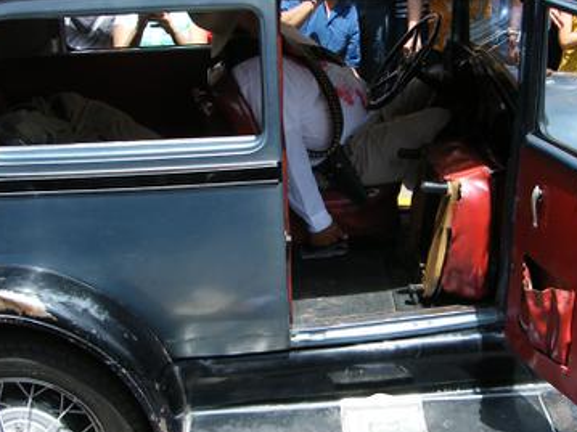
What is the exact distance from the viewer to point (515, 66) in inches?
159

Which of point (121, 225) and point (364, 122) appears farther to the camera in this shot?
point (364, 122)

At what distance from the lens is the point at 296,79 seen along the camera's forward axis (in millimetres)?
4092

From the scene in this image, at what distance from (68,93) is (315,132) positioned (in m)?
0.99

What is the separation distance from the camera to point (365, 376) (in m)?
3.77

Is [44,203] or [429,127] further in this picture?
[429,127]

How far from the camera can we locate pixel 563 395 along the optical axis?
363 centimetres

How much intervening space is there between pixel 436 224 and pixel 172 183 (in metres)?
1.03

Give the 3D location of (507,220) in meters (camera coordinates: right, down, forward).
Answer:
(0.80, 0.02, 3.76)

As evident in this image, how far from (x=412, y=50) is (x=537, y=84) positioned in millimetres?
1419

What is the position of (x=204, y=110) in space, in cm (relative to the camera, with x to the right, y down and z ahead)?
(-34, -44, 439)

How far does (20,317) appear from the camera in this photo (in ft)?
11.2

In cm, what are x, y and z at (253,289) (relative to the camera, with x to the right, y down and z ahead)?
(-12, 26, 365)

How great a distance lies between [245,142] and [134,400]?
952 millimetres

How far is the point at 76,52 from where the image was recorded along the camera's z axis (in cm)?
472

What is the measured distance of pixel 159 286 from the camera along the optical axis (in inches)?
144

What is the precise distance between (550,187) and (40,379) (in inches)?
71.2

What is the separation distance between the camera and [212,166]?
347 centimetres

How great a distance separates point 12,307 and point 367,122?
1722 mm

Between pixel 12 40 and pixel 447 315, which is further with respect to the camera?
pixel 12 40

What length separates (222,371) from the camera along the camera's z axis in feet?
12.4
